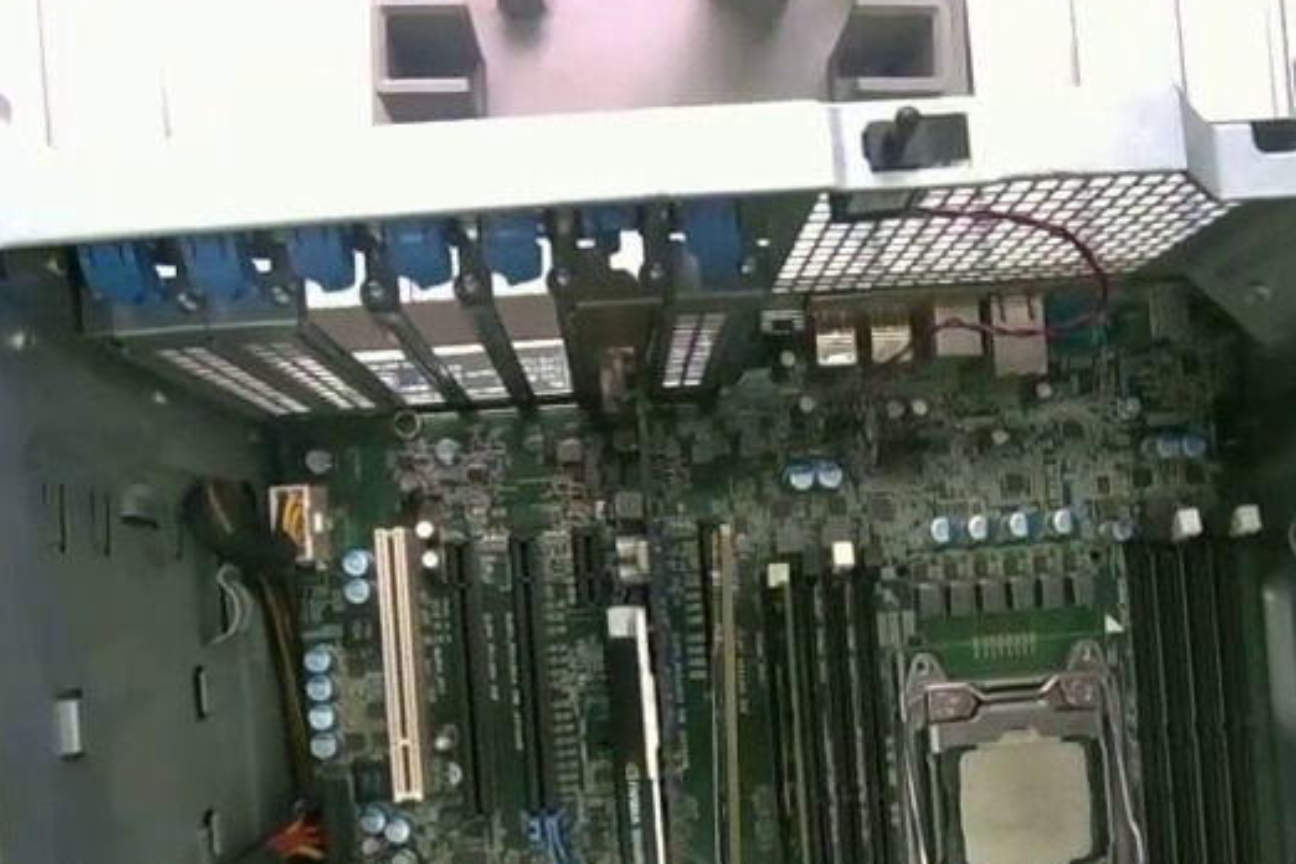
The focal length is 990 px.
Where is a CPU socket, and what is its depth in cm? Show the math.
Pixel: (1024, 837)
Edges: (907, 809), (1128, 779)
Span in pixels = sqrt((1128 - 907)^2 + (809 - 779)^2) = 223 px
Actual span ≈ 7.6 cm
Depth = focal length * actual span / span in pixels = 990 * 7.6 / 223 = 33.7 cm
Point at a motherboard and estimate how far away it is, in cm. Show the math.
Pixel: (852, 661)
Edges: (329, 801), (1259, 698)
Span in pixels = sqrt((1259 - 329)^2 + (801 - 698)^2) = 936 px
Actual span ≈ 30.9 cm
Depth = focal length * actual span / span in pixels = 990 * 30.9 / 936 = 32.7 cm
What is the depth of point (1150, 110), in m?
0.179
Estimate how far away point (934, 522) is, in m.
0.322
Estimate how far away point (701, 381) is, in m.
0.308
